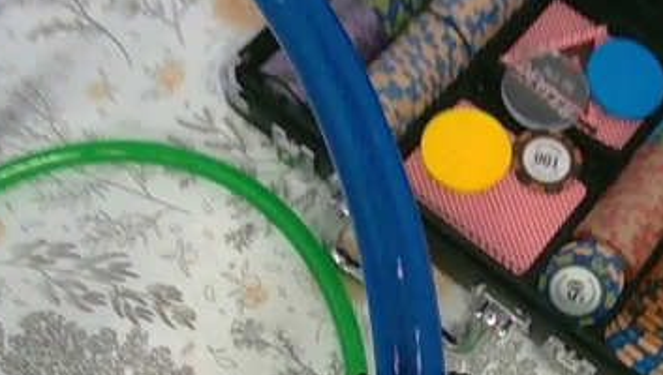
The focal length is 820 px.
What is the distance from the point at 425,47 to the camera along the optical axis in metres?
0.45

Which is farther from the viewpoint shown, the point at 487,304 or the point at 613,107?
the point at 613,107

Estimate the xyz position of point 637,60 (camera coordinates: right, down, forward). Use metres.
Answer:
(0.180, -0.074, 0.473)

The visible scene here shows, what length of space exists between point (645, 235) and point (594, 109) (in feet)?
0.31

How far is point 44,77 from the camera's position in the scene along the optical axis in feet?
1.63

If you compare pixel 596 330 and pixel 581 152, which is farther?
pixel 581 152

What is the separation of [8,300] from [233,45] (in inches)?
7.61

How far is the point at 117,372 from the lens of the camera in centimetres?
42.4

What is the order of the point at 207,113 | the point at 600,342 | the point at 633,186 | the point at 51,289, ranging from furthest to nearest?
1. the point at 207,113
2. the point at 51,289
3. the point at 633,186
4. the point at 600,342

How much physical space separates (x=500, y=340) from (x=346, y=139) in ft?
1.02

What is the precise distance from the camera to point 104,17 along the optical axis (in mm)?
515

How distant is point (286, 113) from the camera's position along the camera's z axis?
0.44m

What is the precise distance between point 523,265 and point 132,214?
21.4 cm

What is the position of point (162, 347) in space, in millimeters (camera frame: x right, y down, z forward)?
(-88, 84, 429)

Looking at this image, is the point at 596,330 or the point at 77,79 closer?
the point at 596,330

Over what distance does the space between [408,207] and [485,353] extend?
0.30 metres

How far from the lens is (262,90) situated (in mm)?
448

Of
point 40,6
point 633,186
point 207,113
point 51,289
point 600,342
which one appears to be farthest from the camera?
point 40,6

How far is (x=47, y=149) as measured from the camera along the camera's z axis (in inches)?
18.69

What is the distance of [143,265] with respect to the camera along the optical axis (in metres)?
0.45

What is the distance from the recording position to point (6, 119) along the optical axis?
486 mm

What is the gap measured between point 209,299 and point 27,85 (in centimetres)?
16.9

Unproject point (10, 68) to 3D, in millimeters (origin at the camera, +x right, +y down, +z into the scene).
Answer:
(-183, -66, 501)
